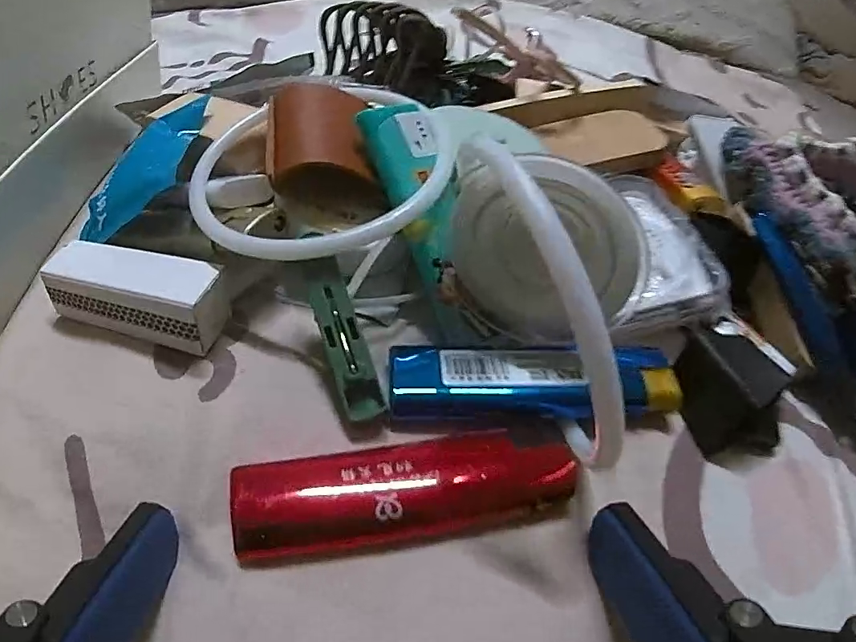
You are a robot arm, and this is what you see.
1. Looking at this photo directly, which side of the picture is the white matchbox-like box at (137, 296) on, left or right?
Left
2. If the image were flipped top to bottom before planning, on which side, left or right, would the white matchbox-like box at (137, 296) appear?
Left
